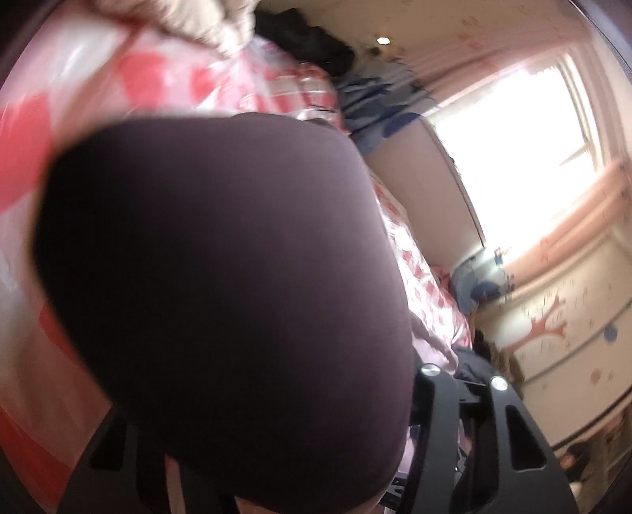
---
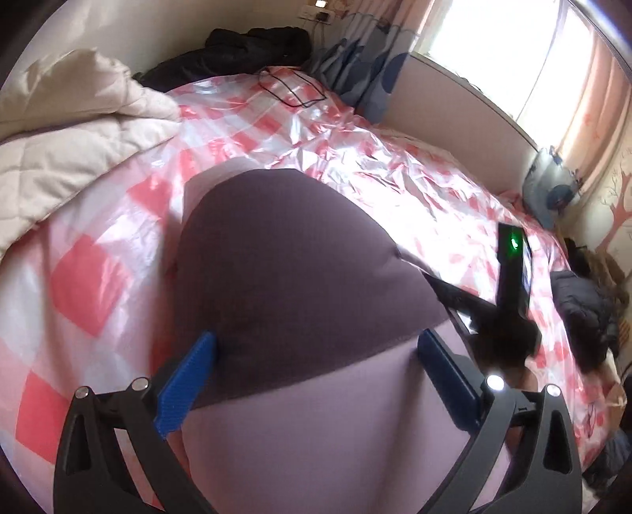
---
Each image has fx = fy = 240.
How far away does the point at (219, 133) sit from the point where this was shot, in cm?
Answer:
38.4 centimeters.
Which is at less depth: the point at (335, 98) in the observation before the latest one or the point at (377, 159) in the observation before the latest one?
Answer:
The point at (335, 98) in the observation before the latest one.
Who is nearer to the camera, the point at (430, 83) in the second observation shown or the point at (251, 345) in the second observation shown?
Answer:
The point at (251, 345) in the second observation shown.
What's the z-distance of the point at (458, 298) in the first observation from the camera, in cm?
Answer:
126.8 centimeters.
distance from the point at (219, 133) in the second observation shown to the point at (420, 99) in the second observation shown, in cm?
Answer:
86.9 centimeters.
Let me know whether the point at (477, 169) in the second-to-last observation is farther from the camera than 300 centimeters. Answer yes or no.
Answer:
No.
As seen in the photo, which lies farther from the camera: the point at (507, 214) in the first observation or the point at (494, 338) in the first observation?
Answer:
The point at (494, 338) in the first observation.
